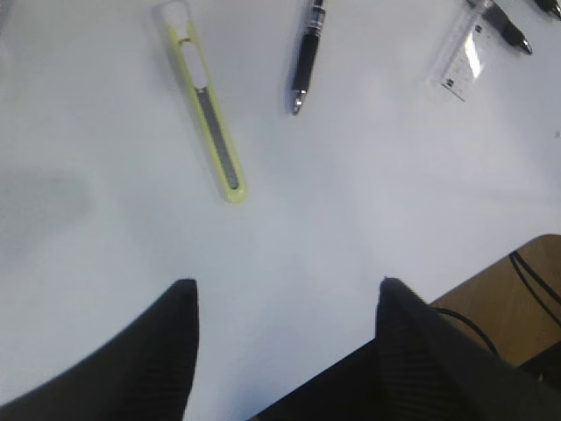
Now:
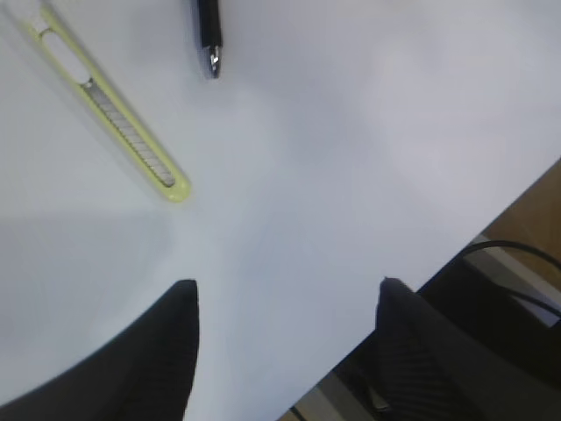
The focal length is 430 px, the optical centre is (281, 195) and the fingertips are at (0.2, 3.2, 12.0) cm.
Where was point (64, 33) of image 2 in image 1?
[198, 46]
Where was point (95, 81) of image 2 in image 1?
[208, 90]
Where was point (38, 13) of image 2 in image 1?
[184, 24]
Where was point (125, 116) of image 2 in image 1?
[219, 123]
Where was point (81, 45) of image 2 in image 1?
[203, 59]
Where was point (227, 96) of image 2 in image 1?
[297, 132]
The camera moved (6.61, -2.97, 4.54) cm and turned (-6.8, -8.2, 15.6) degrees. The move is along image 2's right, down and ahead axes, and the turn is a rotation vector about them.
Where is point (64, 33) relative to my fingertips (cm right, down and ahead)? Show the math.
Same point in image 1: (198, 46)
Lens distortion: small
Corrected for the turn = (198, 46) rotated by (6.8, 8.2, -15.6) degrees = (213, 12)
Parallax in x = 213 - 64 = 149 px
Pixels from centre = 213 - 281 = -68 px
Depth = (focal length · move right - pixels from centre · move ahead) / parallax = (430 · 6.61 - (-68) · 4.54) / 149 = (2842.3 - (-308.72)) / 149 = 3151.02 / 149 = 21.1 cm
Right of the camera ≈ -10.5 cm
Down from the camera ≈ -7.9 cm
From the fingertips = (right, down, depth) - fingertips = (-10.5, -7.9, 21.1) - (0.2, 3.2, 12.0) = (-10.7, -11.1, 9.1) cm
Would the fingertips close on that exact spot? no
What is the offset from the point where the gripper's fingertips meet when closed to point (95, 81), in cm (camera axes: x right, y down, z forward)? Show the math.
Same point in image 1: (208, 90)
Lens distortion: small
Corrected for the turn = (208, 90) rotated by (6.8, 8.2, -15.6) degrees = (235, 53)
Parallax in x = 235 - 95 = 140 px
Pixels from centre = 235 - 281 = -46 px
Depth = (focal length · move right - pixels from centre · move ahead) / parallax = (430 · 6.61 - (-46) · 4.54) / 140 = (2842.3 - (-208.84)) / 140 = 3051.14 / 140 = 21.8 cm
Right of the camera = (x - centre x) · depth / focal length = (95 - 281) · 21.8 / 430 = -9.4 cm
Down from the camera = (y - centre y) · depth / focal length = (81 - 195) · 21.8 / 430 = -5.8 cm
From the fingertips = (right, down, depth) - fingertips = (-9.4, -5.8, 21.8) - (0.2, 3.2, 12.0) = (-9.6, -9.0, 9.8) cm
Would the fingertips close on that exact spot? no
